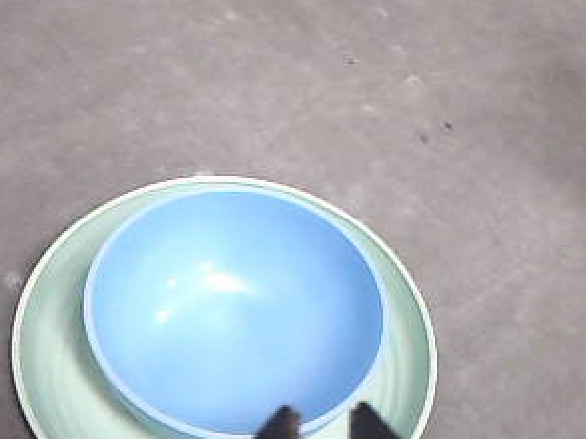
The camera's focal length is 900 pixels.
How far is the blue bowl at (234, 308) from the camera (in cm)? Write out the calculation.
True size ~ 14.1 cm
Opposite edges: (88, 337), (379, 291)
Apparent size = sqrt((379 - 88)**2 + (337 - 291)**2) = 295 px
Distance from the camera = focal length * true size / apparent size = 900 * 14.1 / 295 = 43.0 cm
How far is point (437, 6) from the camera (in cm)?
67.4
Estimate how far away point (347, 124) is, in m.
0.574
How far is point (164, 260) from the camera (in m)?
0.457
